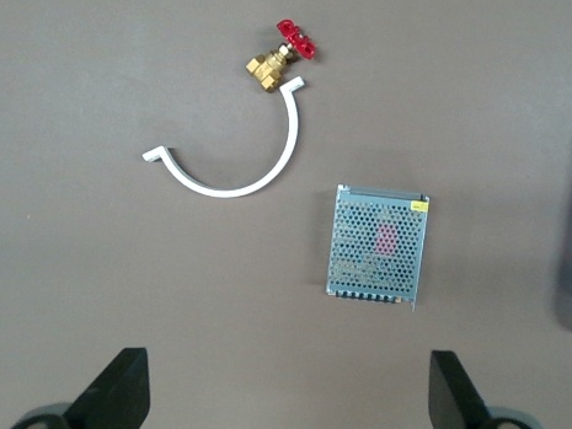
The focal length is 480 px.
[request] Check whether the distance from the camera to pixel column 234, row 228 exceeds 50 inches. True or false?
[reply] false
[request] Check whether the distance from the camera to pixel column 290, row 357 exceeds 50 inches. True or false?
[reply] false
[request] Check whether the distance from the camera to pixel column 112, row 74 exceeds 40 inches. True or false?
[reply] false
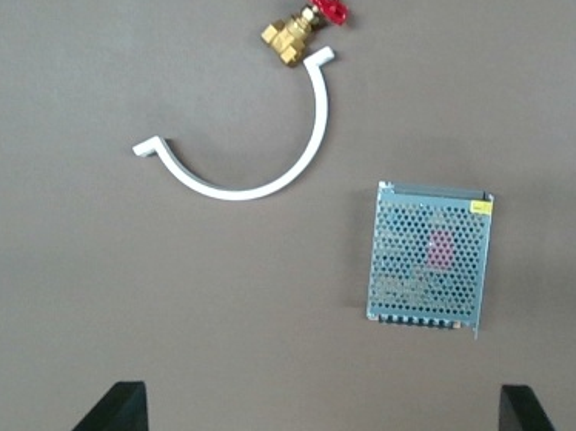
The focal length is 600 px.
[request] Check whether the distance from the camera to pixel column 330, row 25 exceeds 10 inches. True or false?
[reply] true
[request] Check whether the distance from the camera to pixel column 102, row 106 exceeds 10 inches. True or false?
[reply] true
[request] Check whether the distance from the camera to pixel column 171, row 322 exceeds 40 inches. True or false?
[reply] false
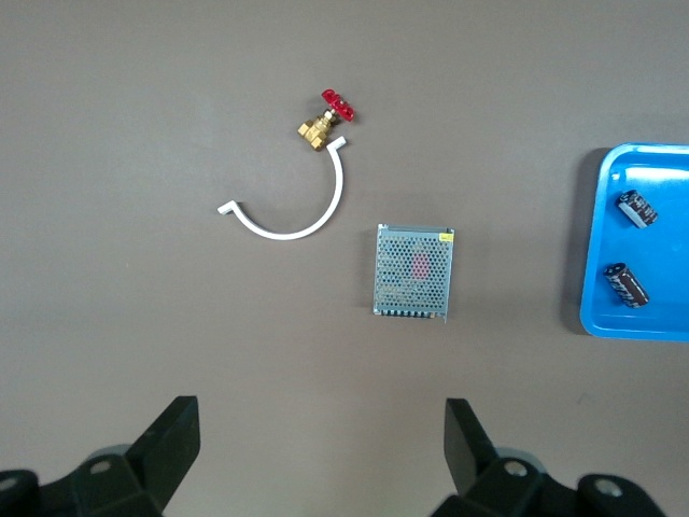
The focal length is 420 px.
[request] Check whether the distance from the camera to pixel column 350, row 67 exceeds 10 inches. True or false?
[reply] true
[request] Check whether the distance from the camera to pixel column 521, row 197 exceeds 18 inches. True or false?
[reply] true
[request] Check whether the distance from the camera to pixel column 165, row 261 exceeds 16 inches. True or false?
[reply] true
